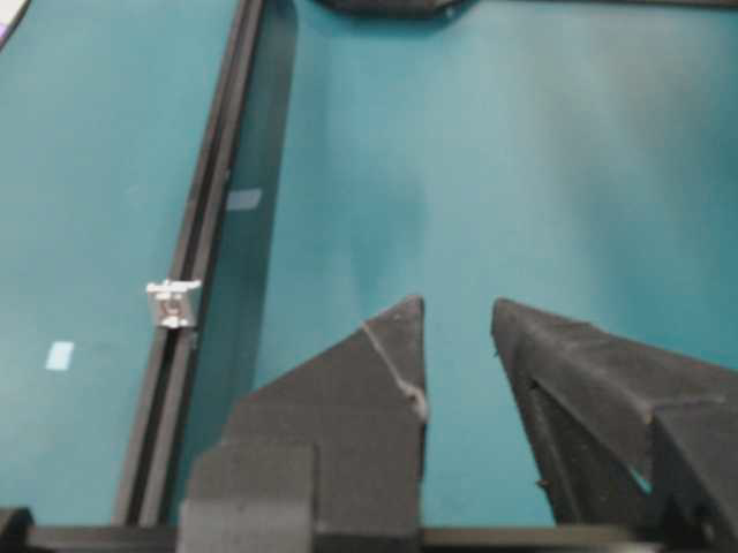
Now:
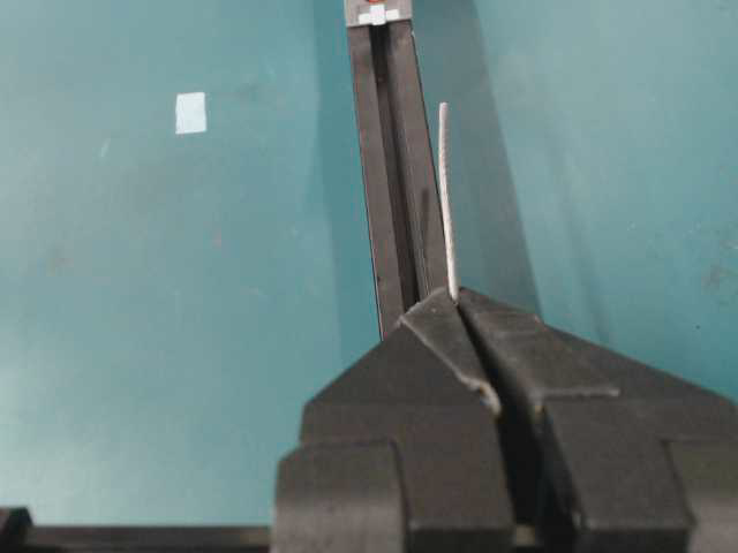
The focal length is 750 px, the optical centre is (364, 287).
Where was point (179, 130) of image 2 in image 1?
[47, 366]
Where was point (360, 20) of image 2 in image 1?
[162, 323]
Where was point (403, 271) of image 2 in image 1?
[137, 481]
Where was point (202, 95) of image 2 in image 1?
[71, 344]
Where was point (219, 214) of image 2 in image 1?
[56, 426]
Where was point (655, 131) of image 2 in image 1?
hidden
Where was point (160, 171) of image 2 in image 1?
[28, 391]
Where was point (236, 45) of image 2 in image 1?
[104, 315]
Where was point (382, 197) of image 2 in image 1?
[139, 434]
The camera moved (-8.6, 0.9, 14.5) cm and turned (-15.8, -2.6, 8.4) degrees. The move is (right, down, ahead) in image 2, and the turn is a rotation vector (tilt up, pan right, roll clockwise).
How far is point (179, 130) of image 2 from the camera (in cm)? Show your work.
Same point in image 1: (47, 366)
Lens distortion: small
With the camera's turn undone = (47, 366) rotated by (15.8, 2.6, -8.4) degrees = (86, 201)
Shift in x = 86 - 179 = -93 px
Pixels from centre = 86 - 364 = -278 px
Depth = (focal length × move right - pixels from centre × move ahead) / shift = (750 × (-8.6) - (-278) × 14.5) / (-93) = (-6450 - (-4031)) / (-93) = -2419 / (-93) = 26.0 cm
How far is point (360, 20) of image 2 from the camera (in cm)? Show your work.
Same point in image 1: (162, 323)
Lens distortion: small
With the camera's turn undone = (162, 323) rotated by (15.8, 2.6, -8.4) degrees = (187, 142)
Shift in x = 187 - 360 = -173 px
Pixels from centre = 187 - 364 = -177 px
Depth = (focal length × move right - pixels from centre × move ahead) / shift = (750 × (-8.6) - (-177) × 14.5) / (-173) = (-6450 - (-2566.5)) / (-173) = -3883.5 / (-173) = 22.4 cm
